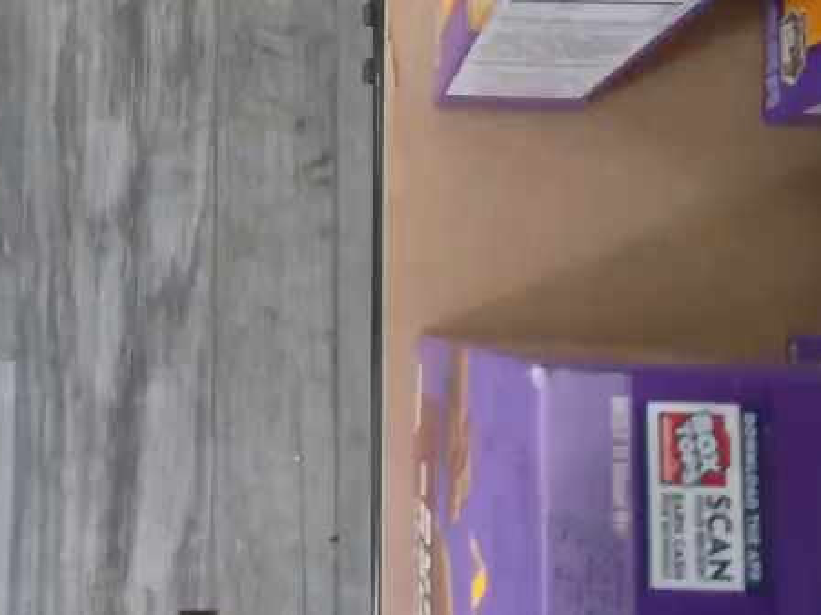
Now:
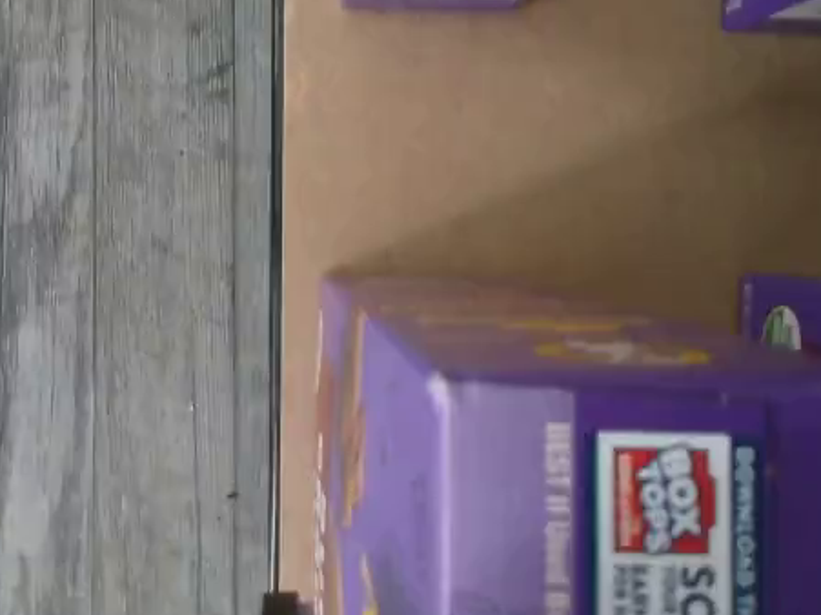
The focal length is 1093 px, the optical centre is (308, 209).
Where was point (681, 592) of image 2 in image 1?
[707, 512]
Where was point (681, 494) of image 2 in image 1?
[706, 445]
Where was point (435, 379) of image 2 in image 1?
[534, 367]
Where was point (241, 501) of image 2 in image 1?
[341, 544]
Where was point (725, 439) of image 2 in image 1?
[736, 407]
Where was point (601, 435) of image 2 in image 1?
[650, 404]
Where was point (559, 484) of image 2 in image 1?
[621, 438]
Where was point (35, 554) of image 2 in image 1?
[160, 588]
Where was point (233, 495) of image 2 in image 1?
[335, 539]
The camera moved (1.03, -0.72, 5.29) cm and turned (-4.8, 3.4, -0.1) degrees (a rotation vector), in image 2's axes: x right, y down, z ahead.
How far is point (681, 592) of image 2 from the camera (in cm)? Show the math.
Same point in image 1: (707, 512)
Lens distortion: small
Corrected for the turn = (707, 512) rotated by (4.8, -3.4, 0.1) degrees = (628, 411)
Disparity in y = 411 - 592 = -181 px
Pixels from centre = 411 - 209 = 202 px
Depth = (focal length * move down - pixels from centre * move ahead) / disparity = (1093 * (-0.72) - 202 * 5.29) / (-181) = (-786.96 - 1068.58) / (-181) = -1855.54 / (-181) = 10.3 cm
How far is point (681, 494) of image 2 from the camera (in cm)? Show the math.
Same point in image 1: (706, 445)
Lens distortion: small
Corrected for the turn = (706, 445) rotated by (4.8, -3.4, 0.1) degrees = (629, 348)
Disparity in y = 348 - 494 = -146 px
Pixels from centre = 348 - 209 = 139 px
Depth = (focal length * move down - pixels from centre * move ahead) / disparity = (1093 * (-0.72) - 139 * 5.29) / (-146) = (-786.96 - 735.31) / (-146) = -1522.27 / (-146) = 10.4 cm
